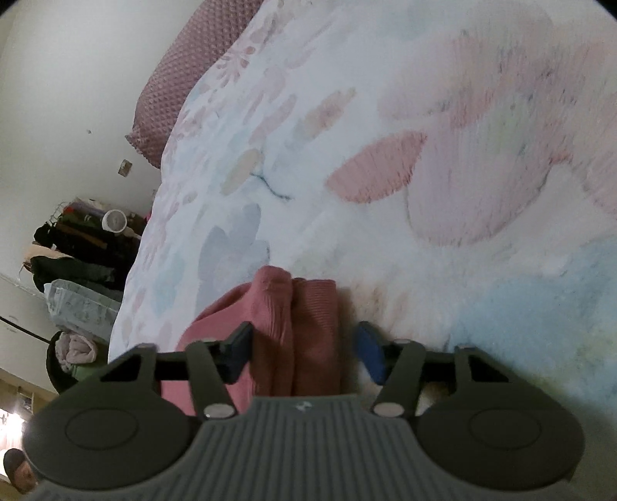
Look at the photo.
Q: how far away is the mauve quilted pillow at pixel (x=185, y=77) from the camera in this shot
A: 144.8 centimetres
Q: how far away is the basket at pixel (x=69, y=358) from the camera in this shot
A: 150.9 centimetres
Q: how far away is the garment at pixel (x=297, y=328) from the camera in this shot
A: 13.2 centimetres
